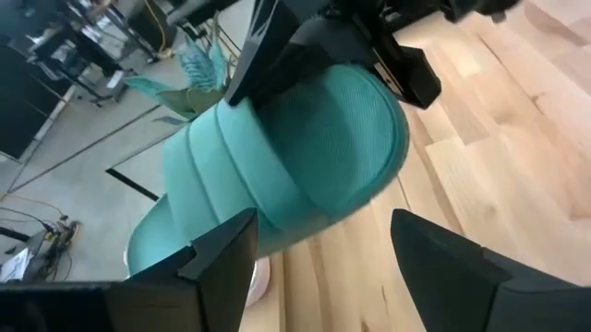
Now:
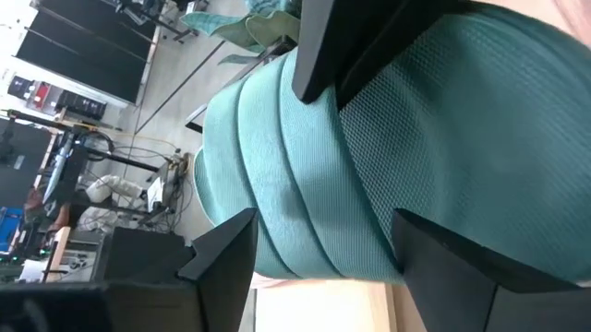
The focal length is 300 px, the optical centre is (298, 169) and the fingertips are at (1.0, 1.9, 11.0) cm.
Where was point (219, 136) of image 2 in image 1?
[175, 162]
